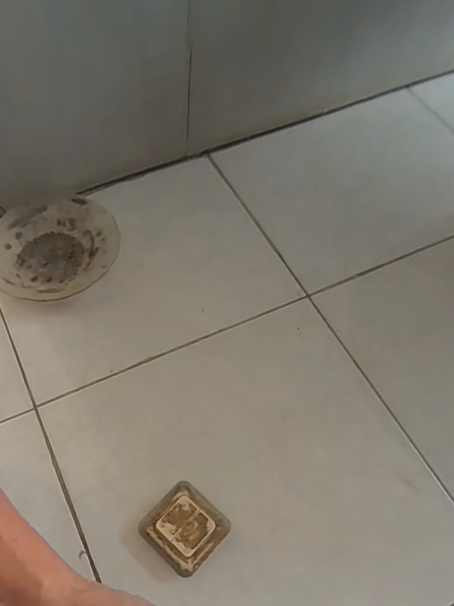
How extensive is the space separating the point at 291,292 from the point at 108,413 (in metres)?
0.31

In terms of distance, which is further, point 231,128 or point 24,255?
point 231,128

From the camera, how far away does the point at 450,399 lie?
0.56 metres

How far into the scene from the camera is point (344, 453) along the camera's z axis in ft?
1.65

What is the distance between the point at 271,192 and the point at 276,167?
4.9cm

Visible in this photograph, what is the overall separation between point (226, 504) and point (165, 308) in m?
0.28

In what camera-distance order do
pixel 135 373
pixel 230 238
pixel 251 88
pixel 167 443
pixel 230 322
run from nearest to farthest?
pixel 167 443
pixel 135 373
pixel 230 322
pixel 230 238
pixel 251 88

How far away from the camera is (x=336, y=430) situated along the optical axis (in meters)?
0.52

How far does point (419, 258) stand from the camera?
27.13 inches

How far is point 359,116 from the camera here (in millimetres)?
842

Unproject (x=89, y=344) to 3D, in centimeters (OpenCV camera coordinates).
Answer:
(-18.7, 5.8, 54.7)

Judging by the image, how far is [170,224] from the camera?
2.218 ft

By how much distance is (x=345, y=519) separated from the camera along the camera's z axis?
45.4cm

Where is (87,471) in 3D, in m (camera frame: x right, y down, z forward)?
(-0.167, 0.201, 0.449)

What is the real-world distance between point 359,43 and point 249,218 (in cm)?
32.7

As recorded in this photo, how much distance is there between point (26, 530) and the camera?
0.737ft

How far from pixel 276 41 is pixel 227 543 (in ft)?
2.33

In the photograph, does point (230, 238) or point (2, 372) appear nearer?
point (2, 372)

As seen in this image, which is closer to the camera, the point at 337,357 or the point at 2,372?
the point at 2,372

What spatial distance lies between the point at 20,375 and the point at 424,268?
23.19 inches

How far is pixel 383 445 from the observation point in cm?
51.6

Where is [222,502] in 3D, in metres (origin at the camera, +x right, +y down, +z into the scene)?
(-0.004, 0.232, 0.448)

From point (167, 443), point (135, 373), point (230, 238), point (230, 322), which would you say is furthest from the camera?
point (230, 238)
